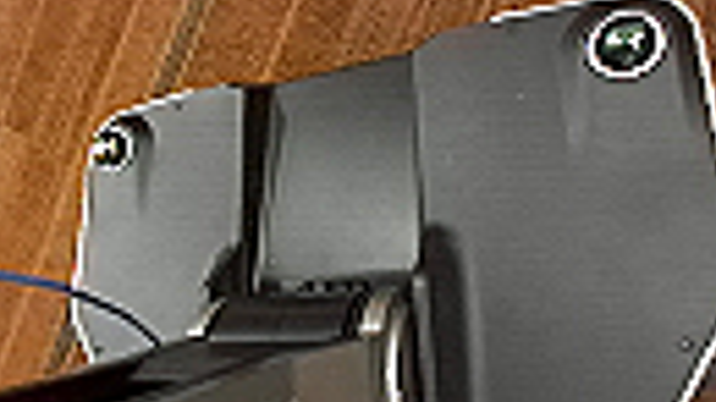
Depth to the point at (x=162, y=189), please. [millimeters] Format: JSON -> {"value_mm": 548}
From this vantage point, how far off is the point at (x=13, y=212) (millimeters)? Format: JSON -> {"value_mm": 1027}
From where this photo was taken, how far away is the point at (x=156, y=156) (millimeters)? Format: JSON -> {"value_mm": 559}
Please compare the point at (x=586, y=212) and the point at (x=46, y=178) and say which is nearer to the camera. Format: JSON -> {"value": "point at (x=586, y=212)"}
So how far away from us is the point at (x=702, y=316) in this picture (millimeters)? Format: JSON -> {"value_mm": 338}
